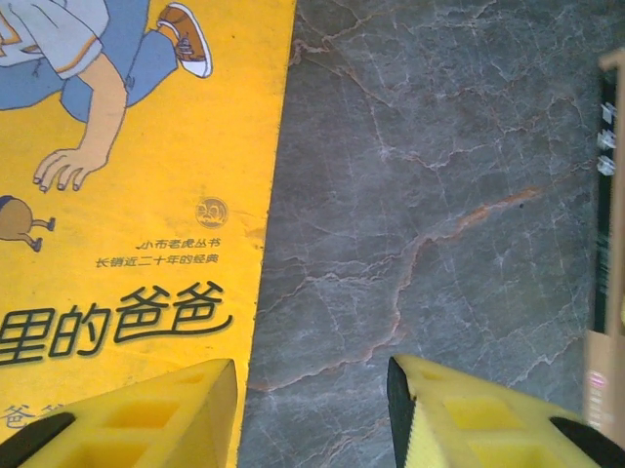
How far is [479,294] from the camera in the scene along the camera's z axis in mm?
179

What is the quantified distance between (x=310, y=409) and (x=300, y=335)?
0.099ft

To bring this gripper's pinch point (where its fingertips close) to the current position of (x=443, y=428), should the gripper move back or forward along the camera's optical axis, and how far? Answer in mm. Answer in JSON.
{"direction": "back", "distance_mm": 34}

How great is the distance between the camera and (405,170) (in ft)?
0.540

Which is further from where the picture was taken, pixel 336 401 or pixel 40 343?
pixel 336 401

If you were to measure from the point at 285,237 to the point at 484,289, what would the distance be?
0.329ft

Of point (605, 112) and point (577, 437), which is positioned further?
point (605, 112)

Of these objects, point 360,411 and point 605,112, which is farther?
point 605,112

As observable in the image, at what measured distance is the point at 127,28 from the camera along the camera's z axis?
11.4 cm

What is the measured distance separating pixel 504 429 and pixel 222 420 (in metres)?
0.055

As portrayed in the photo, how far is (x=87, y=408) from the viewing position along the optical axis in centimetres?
6.8

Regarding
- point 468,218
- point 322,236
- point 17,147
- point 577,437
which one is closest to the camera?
point 577,437

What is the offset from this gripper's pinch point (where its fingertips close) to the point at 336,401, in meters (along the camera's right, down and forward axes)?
(0.010, 0.033, 0.061)

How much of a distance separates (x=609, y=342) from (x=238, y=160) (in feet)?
0.696

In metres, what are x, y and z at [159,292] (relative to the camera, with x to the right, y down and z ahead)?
(-0.046, 0.018, 0.118)

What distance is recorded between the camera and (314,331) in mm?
151

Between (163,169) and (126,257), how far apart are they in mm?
29

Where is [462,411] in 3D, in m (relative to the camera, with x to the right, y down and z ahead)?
(0.028, 0.033, 0.070)

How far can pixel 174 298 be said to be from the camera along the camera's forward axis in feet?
0.391

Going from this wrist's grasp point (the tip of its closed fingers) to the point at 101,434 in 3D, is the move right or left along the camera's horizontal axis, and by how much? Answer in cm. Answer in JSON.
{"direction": "left", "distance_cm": 3.4}

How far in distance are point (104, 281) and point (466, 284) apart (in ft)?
0.484

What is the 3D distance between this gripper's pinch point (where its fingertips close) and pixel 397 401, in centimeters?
2.1

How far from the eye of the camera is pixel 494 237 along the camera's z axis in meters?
0.181

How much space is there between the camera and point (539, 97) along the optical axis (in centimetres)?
19.0

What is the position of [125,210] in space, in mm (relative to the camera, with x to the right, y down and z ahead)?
(-55, -7, 115)

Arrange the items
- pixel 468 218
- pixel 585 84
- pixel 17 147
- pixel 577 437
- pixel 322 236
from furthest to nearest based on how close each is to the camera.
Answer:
pixel 585 84 → pixel 468 218 → pixel 322 236 → pixel 17 147 → pixel 577 437

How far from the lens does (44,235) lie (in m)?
0.109
